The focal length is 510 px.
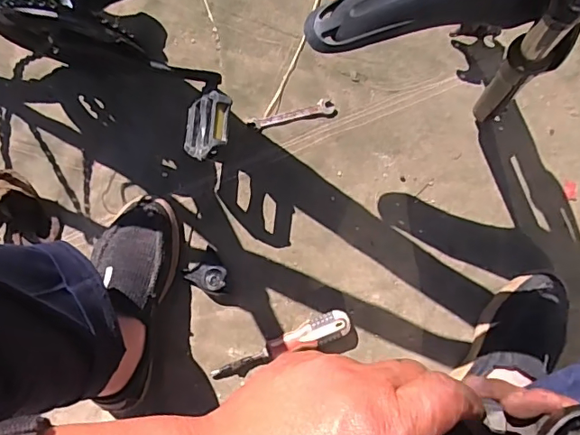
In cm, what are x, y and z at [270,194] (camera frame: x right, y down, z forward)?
(-2.7, -3.1, 69.0)

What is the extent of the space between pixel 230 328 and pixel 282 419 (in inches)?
18.03

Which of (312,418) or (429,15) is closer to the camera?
(312,418)

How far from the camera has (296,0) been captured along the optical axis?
699 mm

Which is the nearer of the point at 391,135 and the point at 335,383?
the point at 335,383

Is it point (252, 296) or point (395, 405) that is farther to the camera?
point (252, 296)

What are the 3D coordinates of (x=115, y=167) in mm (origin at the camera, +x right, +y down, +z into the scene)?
(-232, -67, 664)

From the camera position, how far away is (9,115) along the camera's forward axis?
648 mm

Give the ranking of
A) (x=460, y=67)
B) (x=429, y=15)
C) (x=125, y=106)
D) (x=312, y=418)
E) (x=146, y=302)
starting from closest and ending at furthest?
(x=312, y=418) < (x=429, y=15) < (x=146, y=302) < (x=125, y=106) < (x=460, y=67)

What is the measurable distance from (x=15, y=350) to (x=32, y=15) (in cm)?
35.0

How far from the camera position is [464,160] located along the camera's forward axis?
727 mm

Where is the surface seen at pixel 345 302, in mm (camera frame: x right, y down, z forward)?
(74, 116, 697)

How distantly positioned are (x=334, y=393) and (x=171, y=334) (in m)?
0.472

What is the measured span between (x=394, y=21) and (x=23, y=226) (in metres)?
0.500

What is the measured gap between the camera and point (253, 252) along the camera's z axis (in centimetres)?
68.7

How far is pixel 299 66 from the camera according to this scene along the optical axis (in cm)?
69.3

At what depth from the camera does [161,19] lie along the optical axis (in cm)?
66.7

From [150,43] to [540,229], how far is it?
0.596 metres

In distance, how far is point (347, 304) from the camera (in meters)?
0.700

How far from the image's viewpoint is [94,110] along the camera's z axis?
2.151 ft

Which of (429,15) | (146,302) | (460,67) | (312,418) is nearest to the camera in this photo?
(312,418)

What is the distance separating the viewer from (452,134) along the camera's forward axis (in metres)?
0.723

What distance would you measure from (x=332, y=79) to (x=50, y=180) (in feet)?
1.312
